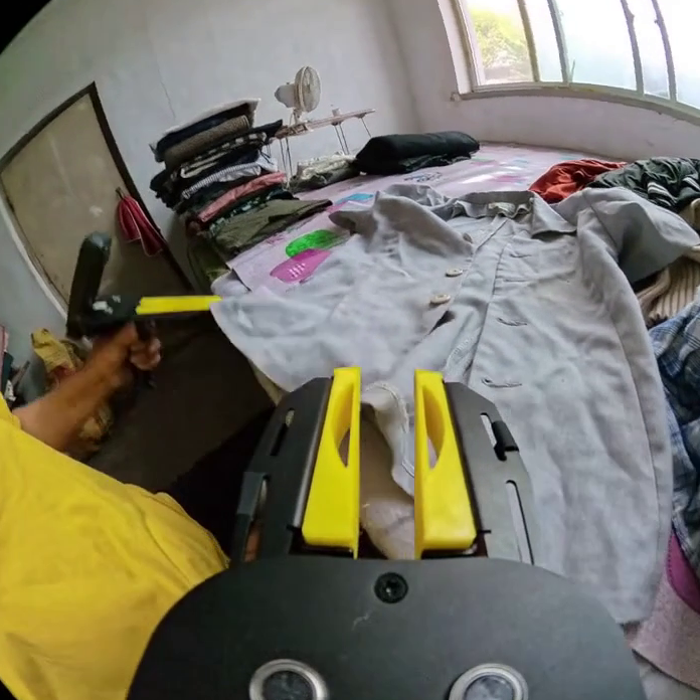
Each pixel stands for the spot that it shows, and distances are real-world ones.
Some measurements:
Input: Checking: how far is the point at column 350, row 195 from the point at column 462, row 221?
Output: approx. 55.6 centimeters
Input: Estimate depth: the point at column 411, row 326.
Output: approx. 30.2 centimeters
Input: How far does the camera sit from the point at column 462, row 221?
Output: approx. 50.0 centimeters
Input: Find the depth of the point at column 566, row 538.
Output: approx. 11.2 centimeters
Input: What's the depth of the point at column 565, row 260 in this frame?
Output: approx. 32.1 centimeters
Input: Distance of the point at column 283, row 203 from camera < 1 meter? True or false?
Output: true
